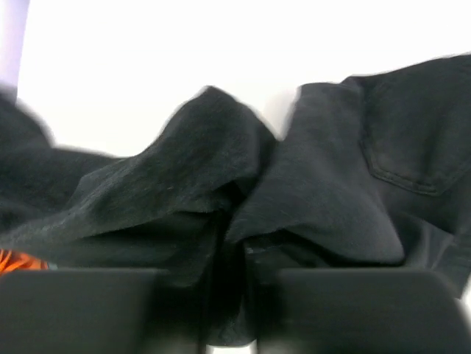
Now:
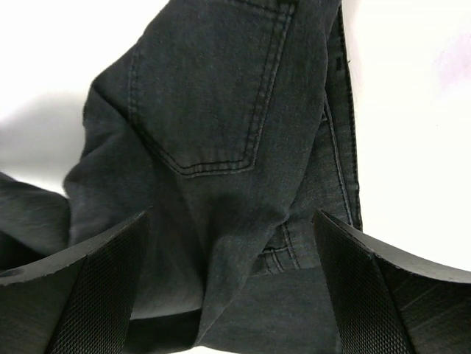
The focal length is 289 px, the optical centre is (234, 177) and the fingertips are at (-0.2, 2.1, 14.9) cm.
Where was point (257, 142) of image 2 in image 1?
[455, 178]
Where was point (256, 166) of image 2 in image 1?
[442, 195]
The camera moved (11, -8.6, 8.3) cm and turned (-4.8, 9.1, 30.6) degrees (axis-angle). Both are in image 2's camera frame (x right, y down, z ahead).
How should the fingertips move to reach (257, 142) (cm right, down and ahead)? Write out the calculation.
Match in image 1: (455, 178)
Lens distortion: small
With the camera's turn undone = (455, 178) rotated by (4.8, -9.1, -30.6) degrees = (362, 63)
Disparity in x = 362 - 257 = 105 px
Pixels from centre = 362 - 234 = 128 px
Depth = (focal length * move right - pixels from centre * move ahead) / disparity = (289 * 11 - 128 * 8.3) / 105 = (3179 - 1062.4) / 105 = 2116.6 / 105 = 20.2 cm
Right of the camera = (x - centre x) * depth / focal length = (257 - 234) * 20.2 / 289 = 1.6 cm
Down from the camera = (y - centre y) * depth / focal length = (142 - 177) * 20.2 / 289 = -2.4 cm
From the fingertips = (right, down, depth) - fingertips = (1.6, -2.4, 20.2) - (-0.2, 2.1, 14.9) = (1.8, -4.5, 5.3) cm
Is that point where the fingertips would close? no
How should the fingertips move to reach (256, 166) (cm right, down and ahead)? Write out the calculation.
Match in image 1: (442, 195)
Lens distortion: small
With the camera's turn undone = (442, 195) rotated by (4.8, -9.1, -30.6) degrees = (359, 83)
Disparity in x = 359 - 256 = 103 px
Pixels from centre = 359 - 234 = 125 px
Depth = (focal length * move right - pixels from centre * move ahead) / disparity = (289 * 11 - 125 * 8.3) / 103 = (3179 - 1037.5) / 103 = 2141.5 / 103 = 20.8 cm
Right of the camera = (x - centre x) * depth / focal length = (256 - 234) * 20.8 / 289 = 1.6 cm
Down from the camera = (y - centre y) * depth / focal length = (166 - 177) * 20.8 / 289 = -0.8 cm
From the fingertips = (right, down, depth) - fingertips = (1.6, -0.8, 20.8) - (-0.2, 2.1, 14.9) = (1.8, -2.9, 5.9) cm
Is that point where the fingertips would close? no
